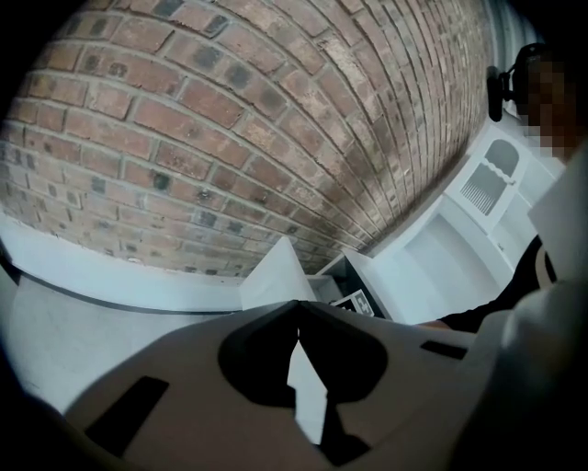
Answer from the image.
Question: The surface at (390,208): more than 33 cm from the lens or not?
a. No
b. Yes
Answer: b

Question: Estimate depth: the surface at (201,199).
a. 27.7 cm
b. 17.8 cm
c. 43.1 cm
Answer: a

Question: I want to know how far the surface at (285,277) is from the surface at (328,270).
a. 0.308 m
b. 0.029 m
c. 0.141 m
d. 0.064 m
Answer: a

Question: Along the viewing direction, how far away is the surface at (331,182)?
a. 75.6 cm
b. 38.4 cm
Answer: b

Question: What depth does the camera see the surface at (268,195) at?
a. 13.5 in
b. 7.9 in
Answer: a

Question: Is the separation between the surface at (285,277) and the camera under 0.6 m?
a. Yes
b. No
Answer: a

